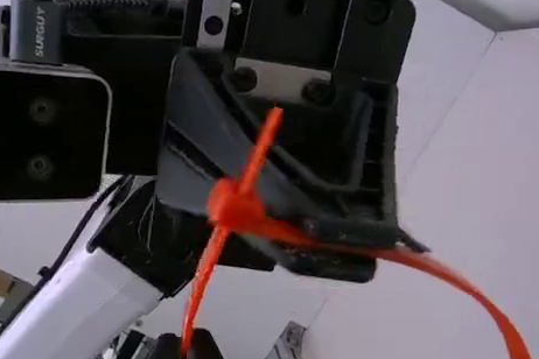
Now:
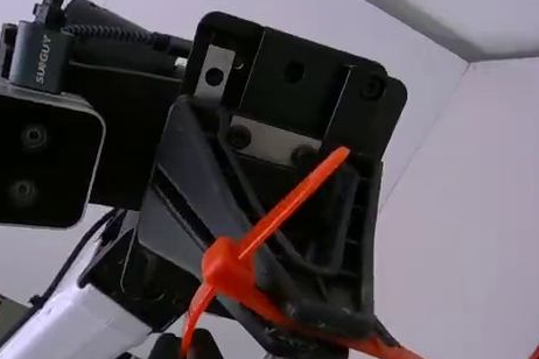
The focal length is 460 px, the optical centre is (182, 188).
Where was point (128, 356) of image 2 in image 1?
[141, 335]
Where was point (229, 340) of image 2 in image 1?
[243, 320]
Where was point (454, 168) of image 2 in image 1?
[477, 143]
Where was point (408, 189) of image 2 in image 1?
[429, 166]
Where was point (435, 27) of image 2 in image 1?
out of view
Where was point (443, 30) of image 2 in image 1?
out of view
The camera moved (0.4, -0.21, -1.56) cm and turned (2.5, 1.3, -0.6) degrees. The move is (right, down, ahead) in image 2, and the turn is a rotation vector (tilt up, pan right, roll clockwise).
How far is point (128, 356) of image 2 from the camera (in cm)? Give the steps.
Same point in image 1: (141, 335)
Lens distortion: small
Without the rotation = (141, 335) rotated by (-2.5, -1.3, 0.6) degrees = (128, 357)
Disparity in y = 357 - 356 = 1 px, too small to triangulate
Depth by eye: about 181.1 cm
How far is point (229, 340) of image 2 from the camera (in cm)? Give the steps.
Same point in image 1: (243, 320)
Lens distortion: small
Without the rotation = (243, 320) rotated by (-2.5, -1.3, 0.6) degrees = (232, 342)
Disparity in x = 232 - 229 = 3 px, too small to triangulate
Depth by eye: about 89.2 cm
